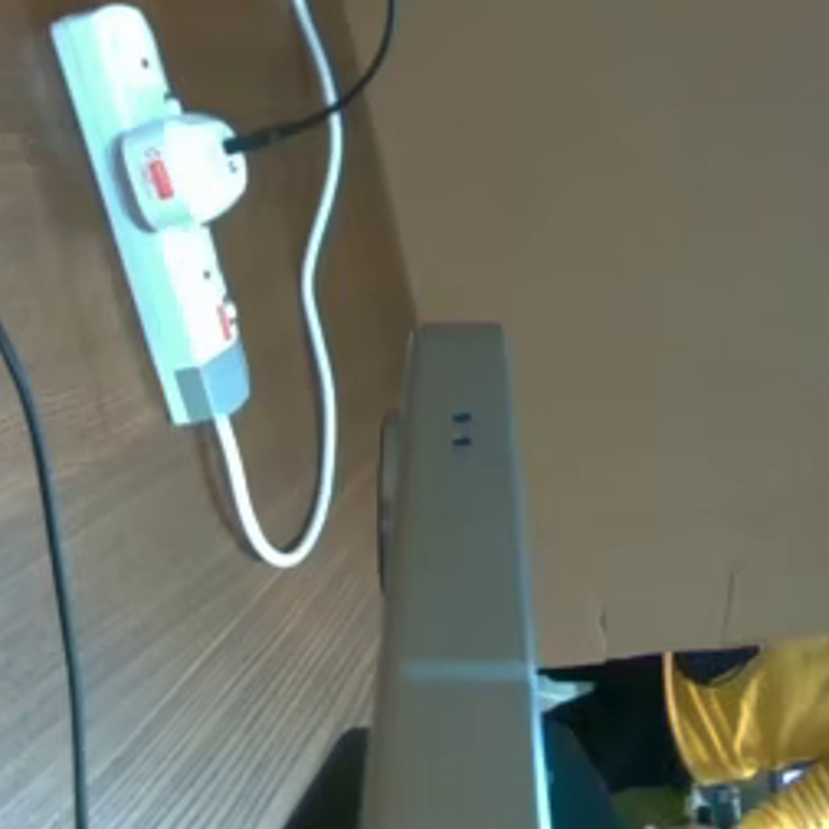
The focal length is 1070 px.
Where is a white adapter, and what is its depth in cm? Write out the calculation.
Pixel: (172, 178)
Endpoints: (119, 5), (239, 403)
Apparent span = sqrt((239 - 119)^2 + (403 - 5)^2) = 416 px
Physical span: about 20.3 cm
Distance = focal length * physical span / apparent span = 1070 * 20.3 / 416 = 52.2 cm
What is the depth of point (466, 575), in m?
0.093
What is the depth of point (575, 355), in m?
0.907
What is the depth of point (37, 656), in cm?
42.2
